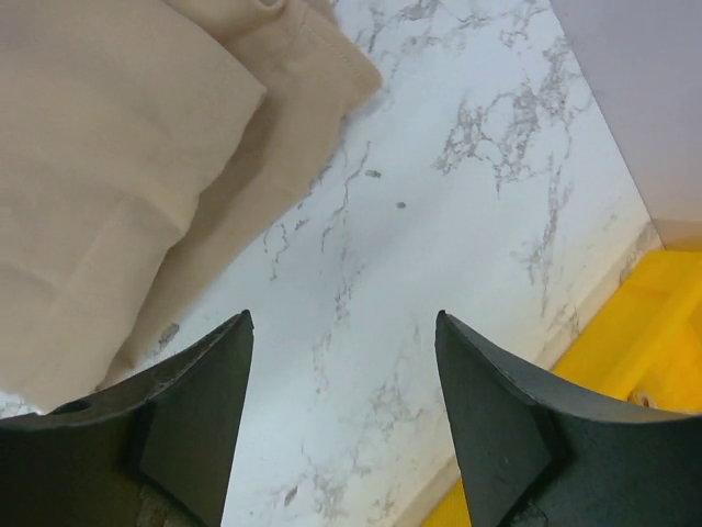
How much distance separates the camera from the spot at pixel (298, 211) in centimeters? ~24.2 cm
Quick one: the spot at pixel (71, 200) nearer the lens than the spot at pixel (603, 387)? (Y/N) Y
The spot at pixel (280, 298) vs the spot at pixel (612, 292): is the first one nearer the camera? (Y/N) Y
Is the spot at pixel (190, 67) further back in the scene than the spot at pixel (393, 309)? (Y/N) N
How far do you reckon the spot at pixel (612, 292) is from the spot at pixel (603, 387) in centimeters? ~10.1 cm
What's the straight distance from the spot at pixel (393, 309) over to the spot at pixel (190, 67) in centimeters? ~17.5 cm
